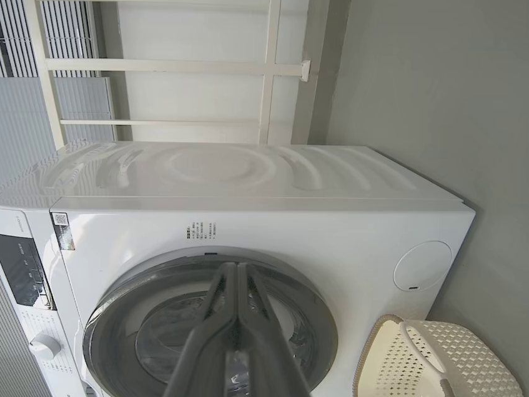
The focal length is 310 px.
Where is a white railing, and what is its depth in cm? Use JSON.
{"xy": [49, 65], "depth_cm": 97.0}
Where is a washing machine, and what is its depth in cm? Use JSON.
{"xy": [115, 226], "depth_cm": 43.8}
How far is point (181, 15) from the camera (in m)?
1.003
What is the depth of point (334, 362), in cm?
61.5
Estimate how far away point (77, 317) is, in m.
0.522
